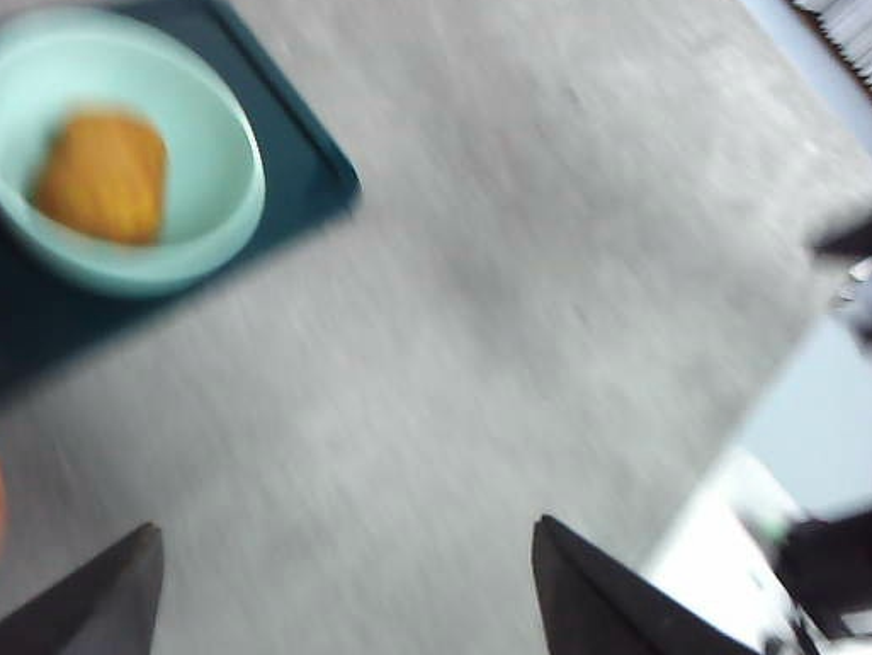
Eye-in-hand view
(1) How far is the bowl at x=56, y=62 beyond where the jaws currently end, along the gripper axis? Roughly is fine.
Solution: 11 inches or so.
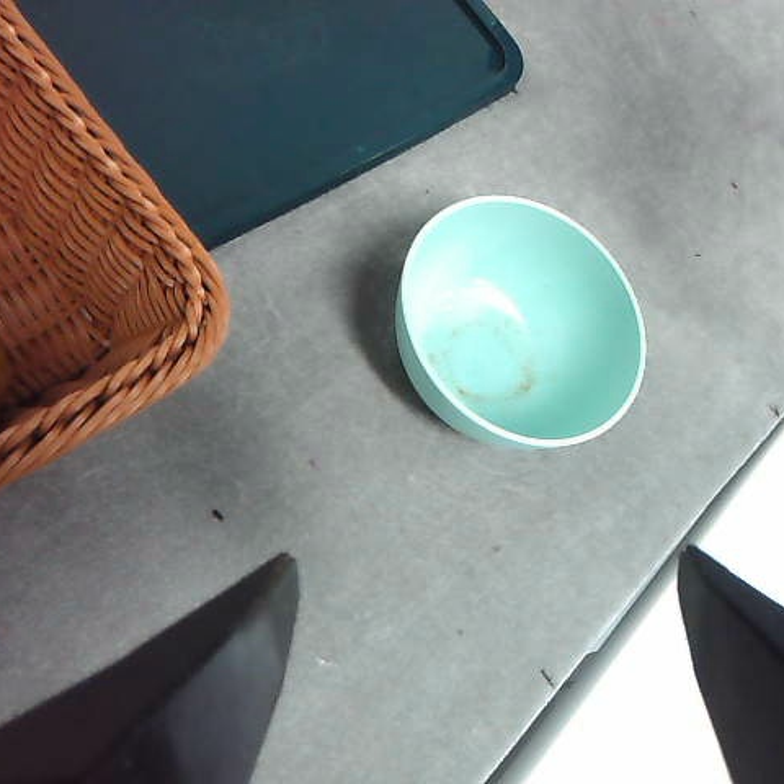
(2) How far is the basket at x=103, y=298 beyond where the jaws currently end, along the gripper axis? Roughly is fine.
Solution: 7 inches or so.
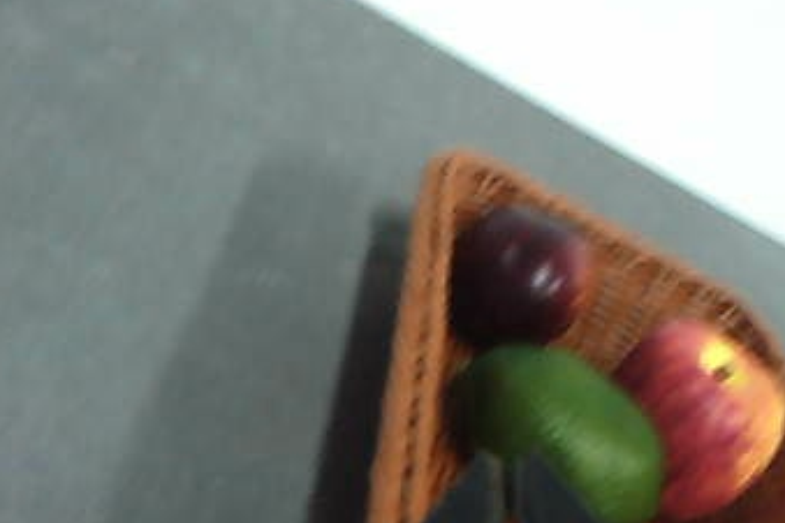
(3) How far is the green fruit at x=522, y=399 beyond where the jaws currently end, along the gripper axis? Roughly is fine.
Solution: 9 inches or so.
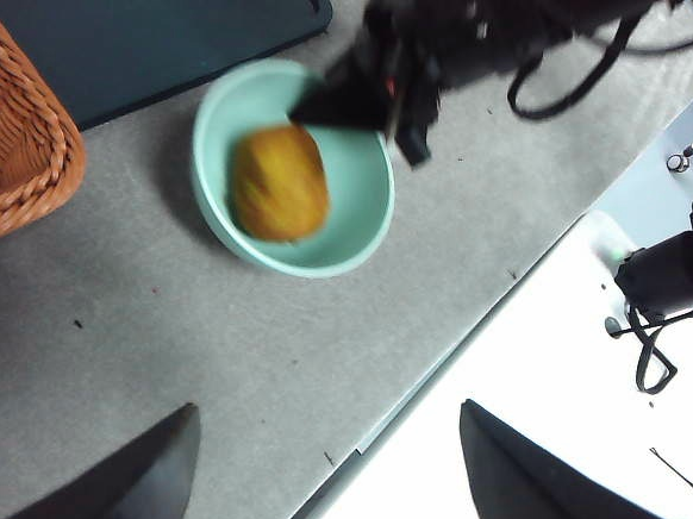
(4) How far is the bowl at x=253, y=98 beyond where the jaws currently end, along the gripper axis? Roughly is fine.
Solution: 9 inches or so.
